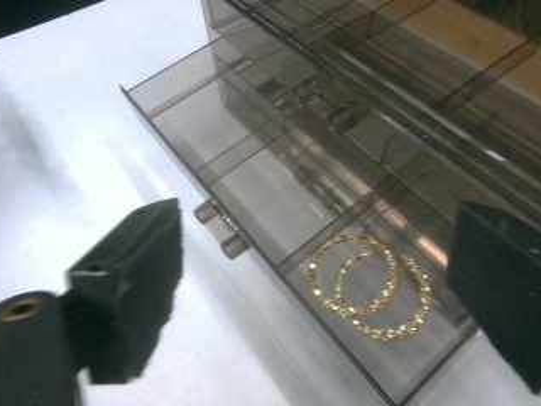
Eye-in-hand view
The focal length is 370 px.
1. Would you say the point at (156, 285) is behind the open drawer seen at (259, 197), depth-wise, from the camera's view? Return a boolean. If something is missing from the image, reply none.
false
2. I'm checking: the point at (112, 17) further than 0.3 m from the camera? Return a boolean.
true
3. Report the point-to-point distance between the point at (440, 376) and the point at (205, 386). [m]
Just about 0.121 m.
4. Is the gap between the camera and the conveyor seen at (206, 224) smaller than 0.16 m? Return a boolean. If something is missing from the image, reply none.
none
